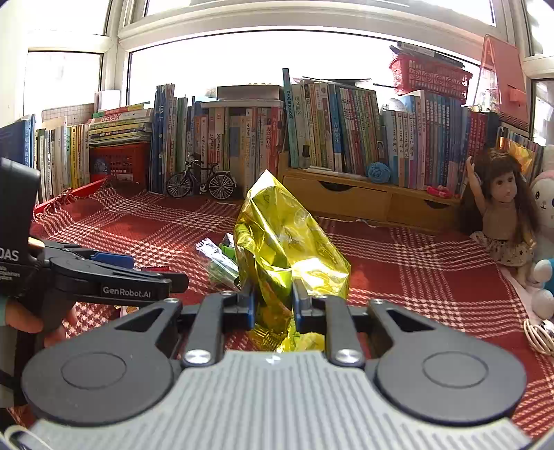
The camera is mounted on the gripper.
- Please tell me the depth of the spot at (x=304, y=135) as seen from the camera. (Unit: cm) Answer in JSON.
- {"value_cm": 59.3}
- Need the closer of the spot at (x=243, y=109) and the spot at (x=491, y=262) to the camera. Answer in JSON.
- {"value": "spot at (x=491, y=262)"}
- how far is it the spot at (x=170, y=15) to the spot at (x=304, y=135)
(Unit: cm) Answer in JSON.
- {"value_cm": 68.4}
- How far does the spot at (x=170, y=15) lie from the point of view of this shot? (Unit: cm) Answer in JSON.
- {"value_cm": 64.3}
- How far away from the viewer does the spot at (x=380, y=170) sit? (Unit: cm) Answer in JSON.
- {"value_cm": 51.2}
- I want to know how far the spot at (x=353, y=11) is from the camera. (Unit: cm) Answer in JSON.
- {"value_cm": 53.4}
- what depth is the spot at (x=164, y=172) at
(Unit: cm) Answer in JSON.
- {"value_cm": 63.8}
